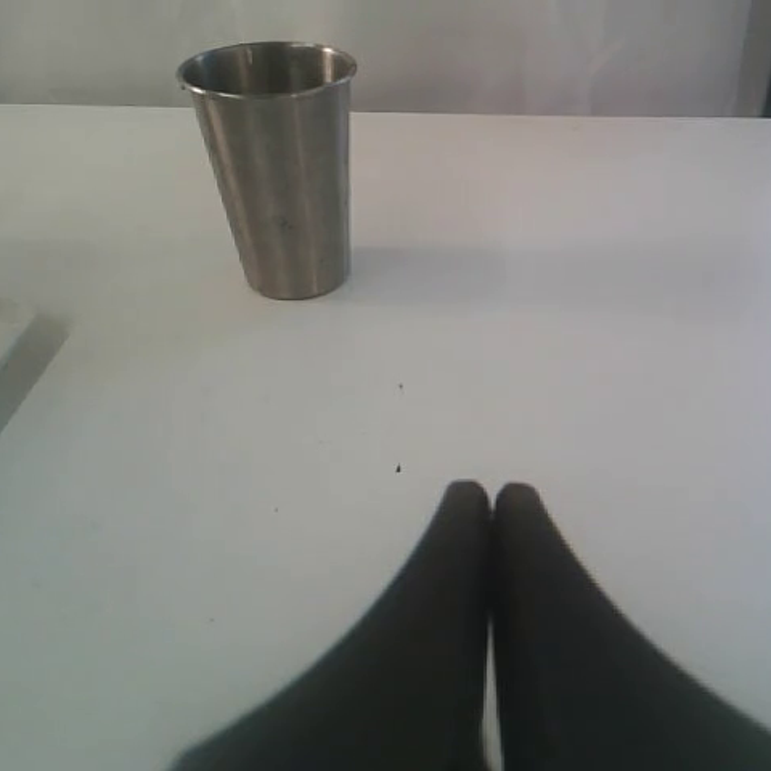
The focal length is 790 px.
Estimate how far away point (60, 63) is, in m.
0.758
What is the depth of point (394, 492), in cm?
33.5
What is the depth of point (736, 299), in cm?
46.2
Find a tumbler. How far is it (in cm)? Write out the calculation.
Location: (277, 167)
Endpoints: (266, 42), (266, 296)
Span in the image = 296 − 42 = 254 px
Physical span ≈ 14.0 cm
Distance = focal length × physical span ÷ span in the image = 790 × 14.0 ÷ 254 = 43.5 cm
